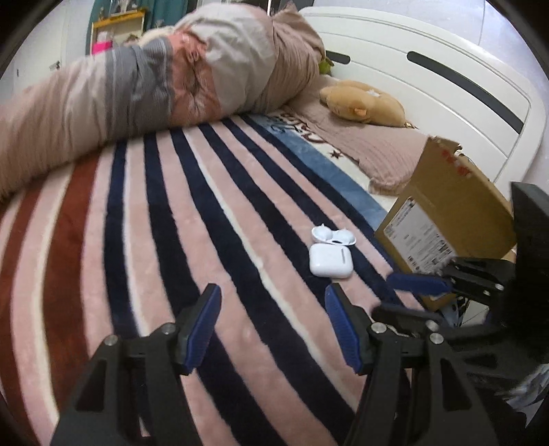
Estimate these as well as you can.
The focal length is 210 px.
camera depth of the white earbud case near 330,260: 0.231 m
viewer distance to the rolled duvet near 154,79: 0.296 m
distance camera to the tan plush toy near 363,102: 0.417 m
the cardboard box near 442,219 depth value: 0.181 m
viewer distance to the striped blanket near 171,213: 0.253 m
